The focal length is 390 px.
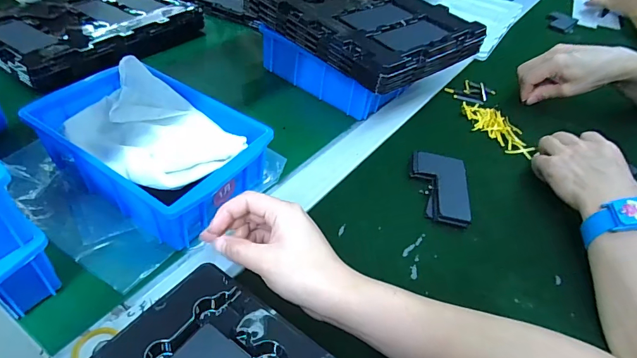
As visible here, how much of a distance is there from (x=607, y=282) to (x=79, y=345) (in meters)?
0.41

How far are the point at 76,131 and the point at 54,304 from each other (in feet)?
0.53

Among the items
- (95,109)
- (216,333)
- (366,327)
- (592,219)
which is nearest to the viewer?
(216,333)

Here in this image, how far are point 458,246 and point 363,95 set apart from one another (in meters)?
0.22

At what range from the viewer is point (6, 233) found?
0.24m

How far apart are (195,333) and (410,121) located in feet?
1.25

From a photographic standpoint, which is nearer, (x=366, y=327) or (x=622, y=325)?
(x=366, y=327)

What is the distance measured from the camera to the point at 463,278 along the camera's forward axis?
1.174 ft

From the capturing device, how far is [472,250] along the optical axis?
1.243ft

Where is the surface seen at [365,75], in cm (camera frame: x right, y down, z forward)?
(5.3, -11.6, 44.2)

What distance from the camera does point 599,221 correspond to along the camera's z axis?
1.151 feet

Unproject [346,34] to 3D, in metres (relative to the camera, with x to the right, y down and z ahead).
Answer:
(0.035, -0.176, 0.479)

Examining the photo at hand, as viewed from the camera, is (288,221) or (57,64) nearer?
(288,221)

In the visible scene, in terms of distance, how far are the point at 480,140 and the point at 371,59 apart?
0.18 metres

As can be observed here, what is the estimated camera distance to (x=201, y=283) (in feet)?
0.83

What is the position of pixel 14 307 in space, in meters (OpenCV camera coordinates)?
(-0.214, 0.090, 0.267)

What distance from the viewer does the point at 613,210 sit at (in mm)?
341

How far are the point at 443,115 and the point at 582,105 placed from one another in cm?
19.5

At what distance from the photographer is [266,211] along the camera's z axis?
0.30 metres

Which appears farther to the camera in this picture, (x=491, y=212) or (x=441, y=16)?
(x=441, y=16)

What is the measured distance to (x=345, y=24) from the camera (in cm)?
49.7

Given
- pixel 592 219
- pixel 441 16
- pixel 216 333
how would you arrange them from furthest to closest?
1. pixel 441 16
2. pixel 592 219
3. pixel 216 333

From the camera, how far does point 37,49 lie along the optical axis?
19.73 inches
